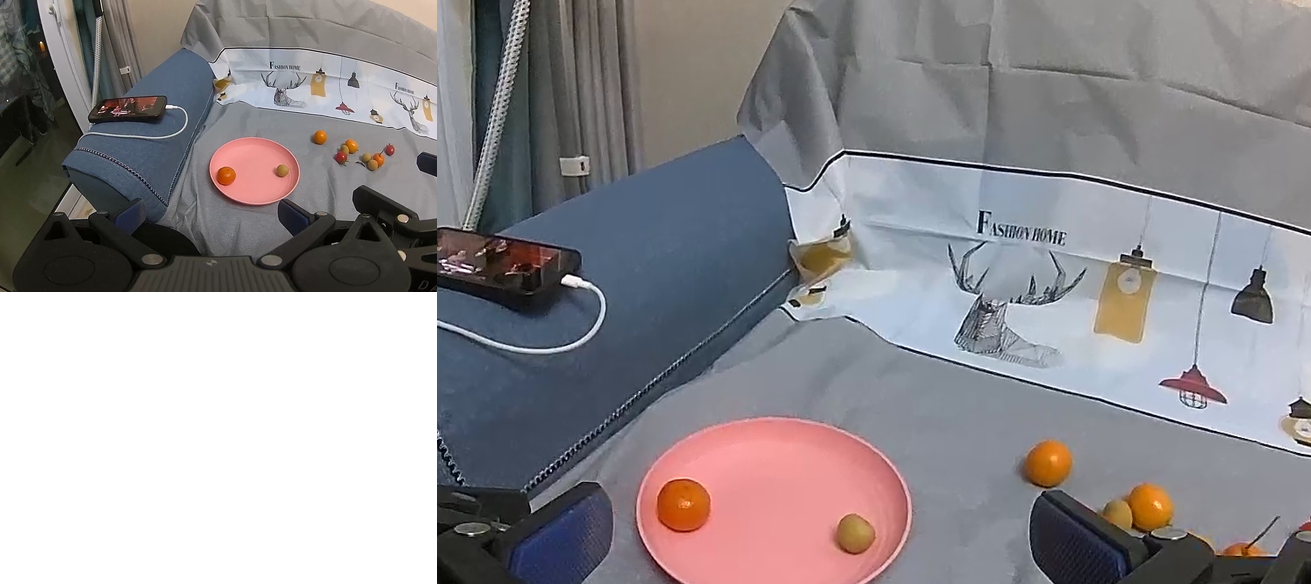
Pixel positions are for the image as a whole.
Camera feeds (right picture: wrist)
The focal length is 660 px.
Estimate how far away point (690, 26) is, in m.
1.085
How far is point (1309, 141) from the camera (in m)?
0.610
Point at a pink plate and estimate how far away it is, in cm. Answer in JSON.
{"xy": [776, 453], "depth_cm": 54.3}
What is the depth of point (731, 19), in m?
1.045
